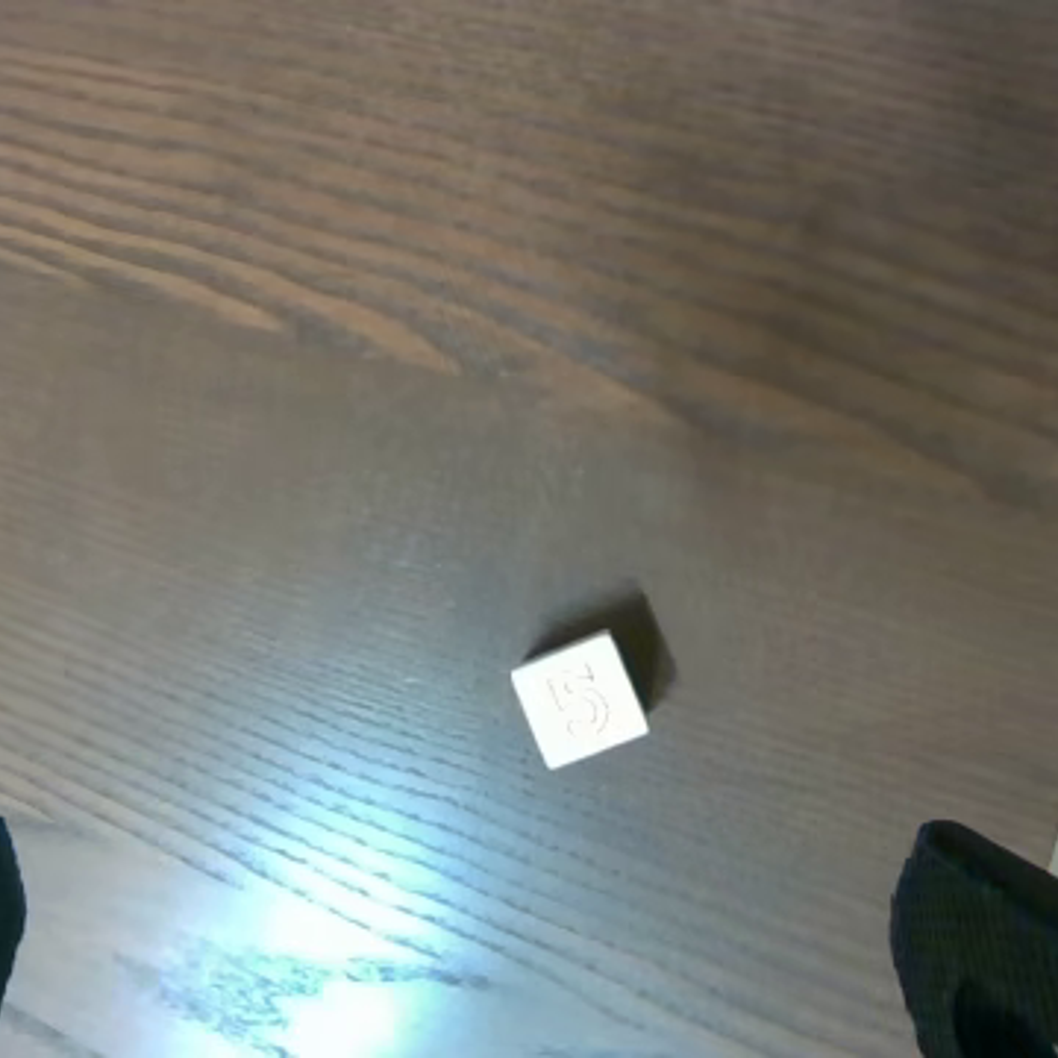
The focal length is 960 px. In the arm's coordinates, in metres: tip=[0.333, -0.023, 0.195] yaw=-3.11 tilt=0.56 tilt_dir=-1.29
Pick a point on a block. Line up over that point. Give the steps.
Block: pixel (580, 703)
Where the gripper would land: (538, 702)
Gap right in the picture ≈ 0.012 m
Gap up in the picture ≈ 0.000 m
Picture right, in the arm's axes = (cos(yaw), sin(yaw)) = (cos(-3.11), sin(-3.11)) = (-1.000, -0.032)
Picture up, in the arm's axes = (-sin(yaw), cos(yaw)) = (0.032, -1.000)
Move = gap right * picture right + gap up * picture up = 0.012 * (-1.000, -0.032) + 0.000 * (0.032, -1.000) = (-0.012, 0.000) m
New position = tip + move = (0.333, -0.023) + (-0.012, 0.000) = (0.321, -0.023) m
Distance to move = sqrt((-0.012)^2 + 0.000^2) = 0.012 m
Lined up already (within 0.02 m)? 0.012 < 0.02, so yes
